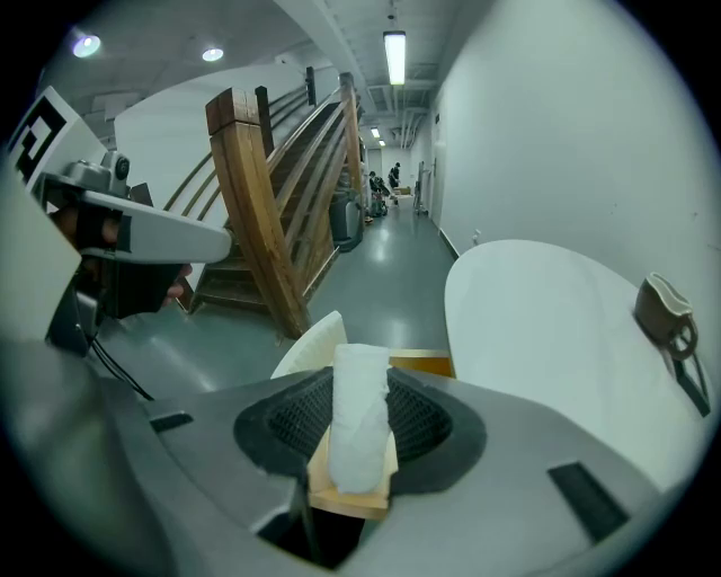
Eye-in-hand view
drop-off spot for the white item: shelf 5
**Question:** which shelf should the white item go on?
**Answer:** it should go on shelf 5.

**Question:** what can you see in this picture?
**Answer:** a fisheye view from a gripper holding a white roll-like object, with a white table and a brown jug on the right, a wooden staircase on the left and a long hallway with people at the far end.

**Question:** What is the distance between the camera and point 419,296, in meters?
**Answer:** about 1.29 m

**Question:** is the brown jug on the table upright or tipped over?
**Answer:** upright

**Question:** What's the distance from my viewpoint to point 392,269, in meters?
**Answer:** about 1.66 m

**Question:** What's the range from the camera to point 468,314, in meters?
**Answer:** about 0.13 m

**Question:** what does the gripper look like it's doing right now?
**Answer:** it seems to be holding or moving a white, roll-shaped object near a white table.

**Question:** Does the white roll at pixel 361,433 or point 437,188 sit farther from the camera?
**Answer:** point 437,188

